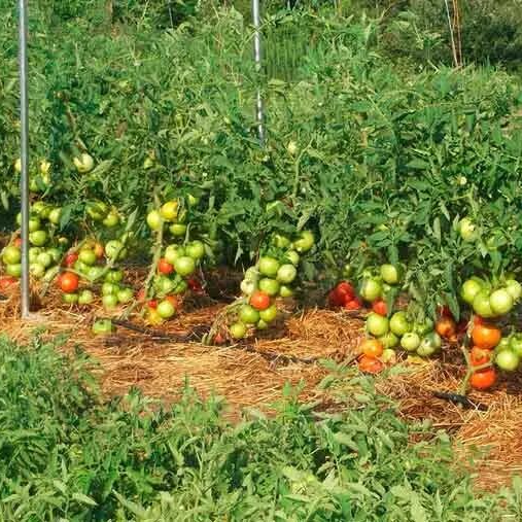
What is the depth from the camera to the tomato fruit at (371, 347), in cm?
427.3
